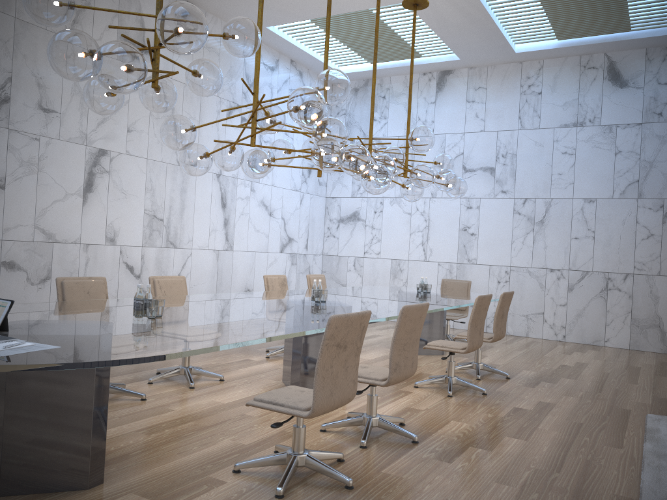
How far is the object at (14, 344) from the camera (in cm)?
253.9
